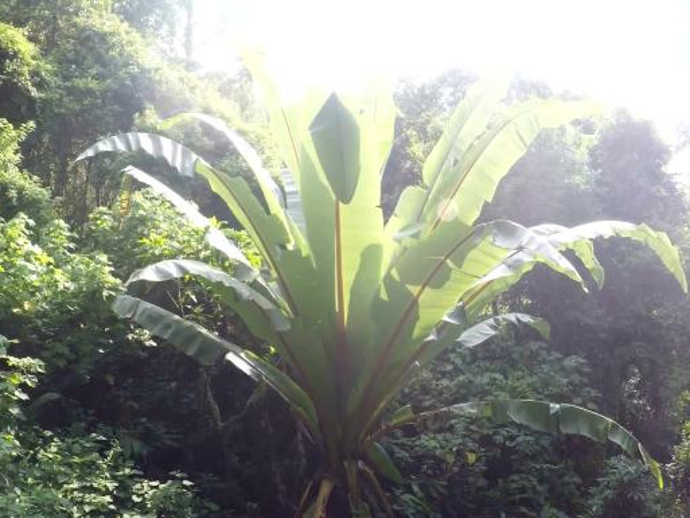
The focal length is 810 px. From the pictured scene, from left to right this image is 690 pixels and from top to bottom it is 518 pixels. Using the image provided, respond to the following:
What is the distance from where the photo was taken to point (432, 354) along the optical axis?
4.90 m

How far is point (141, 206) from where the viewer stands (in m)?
6.19

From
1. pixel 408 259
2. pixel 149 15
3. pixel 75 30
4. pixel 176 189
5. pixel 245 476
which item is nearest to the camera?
pixel 408 259

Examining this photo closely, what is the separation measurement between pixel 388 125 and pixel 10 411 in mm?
2717

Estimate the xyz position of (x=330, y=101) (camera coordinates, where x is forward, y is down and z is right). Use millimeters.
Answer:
(3933, -766, -72)

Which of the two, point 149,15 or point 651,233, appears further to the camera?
point 149,15

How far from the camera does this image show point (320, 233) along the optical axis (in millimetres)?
4562

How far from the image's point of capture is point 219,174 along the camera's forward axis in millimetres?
4709

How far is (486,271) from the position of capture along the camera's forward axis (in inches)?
182

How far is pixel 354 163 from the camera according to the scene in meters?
3.93

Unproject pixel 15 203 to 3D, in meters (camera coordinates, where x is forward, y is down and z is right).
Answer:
(7.18, -0.49, -2.93)

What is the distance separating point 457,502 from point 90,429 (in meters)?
2.55

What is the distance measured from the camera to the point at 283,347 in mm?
4773

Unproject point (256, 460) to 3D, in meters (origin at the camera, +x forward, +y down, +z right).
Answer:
(5.53, 1.38, -0.61)

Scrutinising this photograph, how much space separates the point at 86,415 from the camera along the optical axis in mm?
5285

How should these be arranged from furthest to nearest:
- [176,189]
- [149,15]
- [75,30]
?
1. [149,15]
2. [75,30]
3. [176,189]

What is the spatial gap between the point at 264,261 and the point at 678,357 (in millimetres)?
5575

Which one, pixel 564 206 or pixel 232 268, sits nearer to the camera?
pixel 232 268

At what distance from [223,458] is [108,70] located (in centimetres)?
668

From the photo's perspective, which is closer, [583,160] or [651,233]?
[651,233]

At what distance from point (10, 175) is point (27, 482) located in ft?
12.8

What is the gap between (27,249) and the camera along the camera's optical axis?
5050mm

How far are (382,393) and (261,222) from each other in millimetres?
1241
